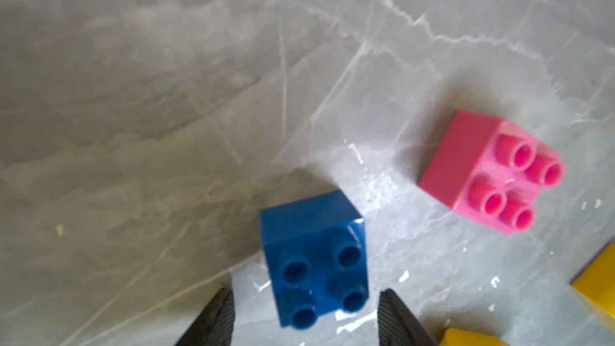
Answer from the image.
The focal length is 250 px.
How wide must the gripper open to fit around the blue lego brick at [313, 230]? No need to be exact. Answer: The blue lego brick at [313, 230]: about 3 cm.
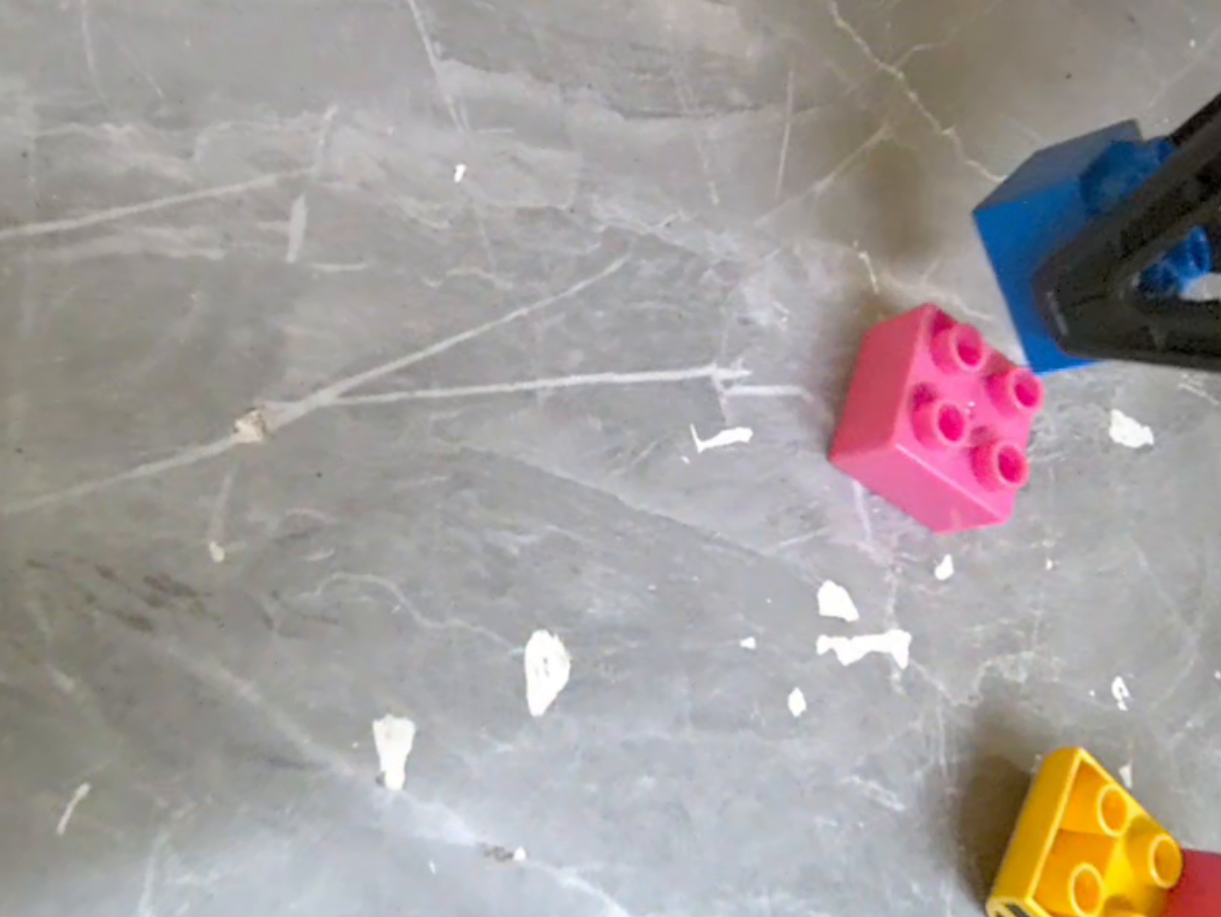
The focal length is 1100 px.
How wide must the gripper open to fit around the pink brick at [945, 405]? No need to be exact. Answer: The pink brick at [945, 405]: about 4 cm.
